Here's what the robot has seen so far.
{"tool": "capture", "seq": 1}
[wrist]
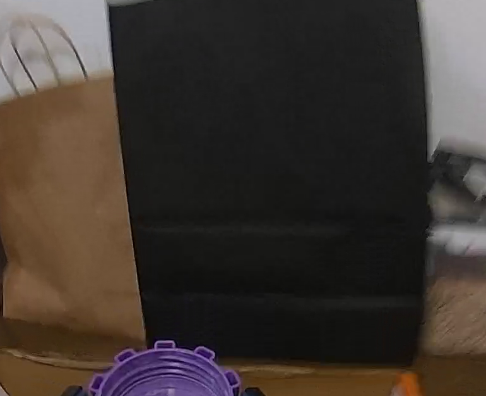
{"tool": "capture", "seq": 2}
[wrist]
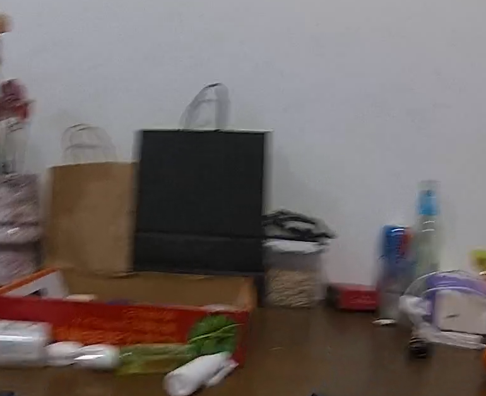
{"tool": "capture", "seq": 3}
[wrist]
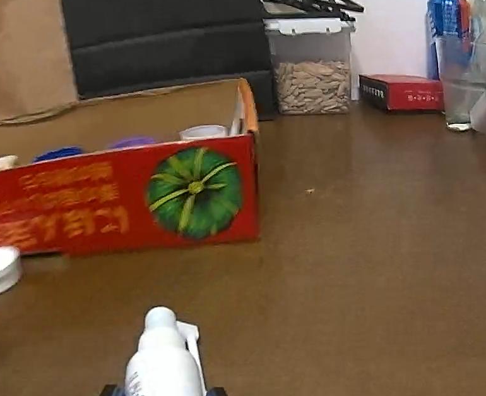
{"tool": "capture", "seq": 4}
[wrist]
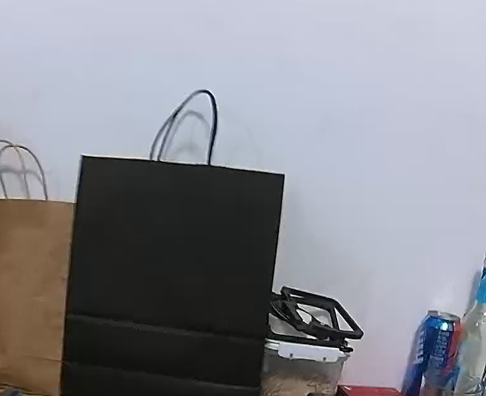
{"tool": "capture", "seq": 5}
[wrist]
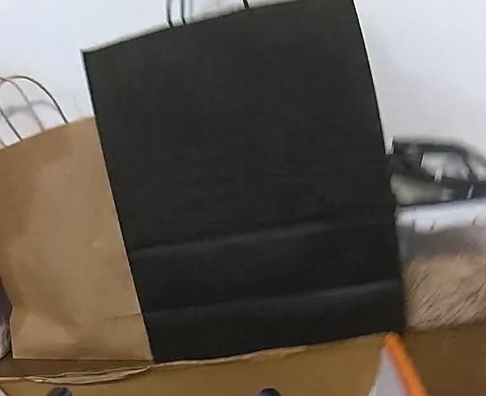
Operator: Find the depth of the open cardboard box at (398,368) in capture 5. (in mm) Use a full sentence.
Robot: Measured from the camera, the open cardboard box at (398,368) in capture 5 is 278 mm away.
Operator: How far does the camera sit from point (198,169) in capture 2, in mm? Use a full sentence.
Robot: Seen from the camera, point (198,169) in capture 2 lies at a depth of 875 mm.
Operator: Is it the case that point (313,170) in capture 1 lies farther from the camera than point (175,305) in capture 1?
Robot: no
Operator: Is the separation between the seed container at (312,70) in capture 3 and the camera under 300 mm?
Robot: no
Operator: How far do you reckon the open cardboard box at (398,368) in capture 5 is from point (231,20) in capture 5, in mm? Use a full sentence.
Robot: The estimated distance from point (231,20) in capture 5 to the open cardboard box at (398,368) in capture 5 is 300 mm.
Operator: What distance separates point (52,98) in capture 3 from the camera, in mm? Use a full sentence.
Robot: Judging by eye, point (52,98) in capture 3 is 623 mm from the camera.
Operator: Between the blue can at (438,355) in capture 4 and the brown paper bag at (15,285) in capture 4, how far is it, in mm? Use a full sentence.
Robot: In the real scene, the brown paper bag at (15,285) in capture 4 and the blue can at (438,355) in capture 4 are separated by 608 mm, point to point.
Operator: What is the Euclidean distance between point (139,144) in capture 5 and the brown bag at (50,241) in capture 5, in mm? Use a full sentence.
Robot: The 3D distance between point (139,144) in capture 5 and the brown bag at (50,241) in capture 5 comes to 171 mm.
